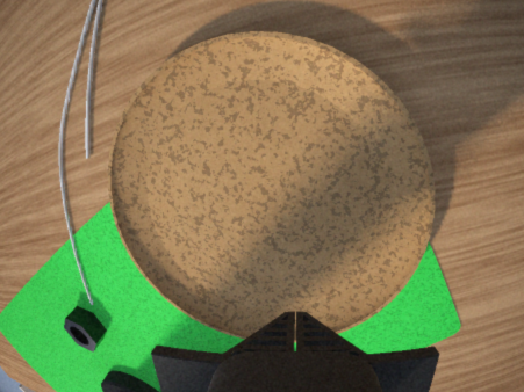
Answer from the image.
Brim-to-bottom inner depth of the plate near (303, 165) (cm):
1.1 centimeters
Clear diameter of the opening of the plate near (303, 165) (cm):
17.8 centimeters
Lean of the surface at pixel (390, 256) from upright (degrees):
69 degrees
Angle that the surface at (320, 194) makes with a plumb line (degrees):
90 degrees
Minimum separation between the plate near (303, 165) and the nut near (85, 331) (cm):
11.5 centimeters
